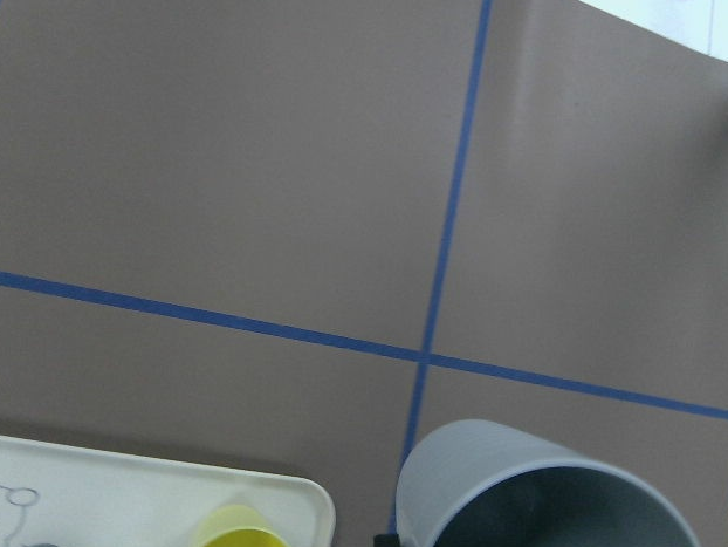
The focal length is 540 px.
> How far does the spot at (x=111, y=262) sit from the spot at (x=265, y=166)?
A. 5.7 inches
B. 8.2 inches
A
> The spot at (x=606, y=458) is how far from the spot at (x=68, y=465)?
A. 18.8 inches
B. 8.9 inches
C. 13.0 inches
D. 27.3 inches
A
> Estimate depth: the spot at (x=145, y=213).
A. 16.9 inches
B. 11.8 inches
A
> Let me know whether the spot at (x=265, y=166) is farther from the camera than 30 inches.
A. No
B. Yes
A
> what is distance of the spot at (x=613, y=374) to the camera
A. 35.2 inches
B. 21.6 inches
B
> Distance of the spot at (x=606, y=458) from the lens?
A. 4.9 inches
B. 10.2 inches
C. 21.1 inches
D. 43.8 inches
C
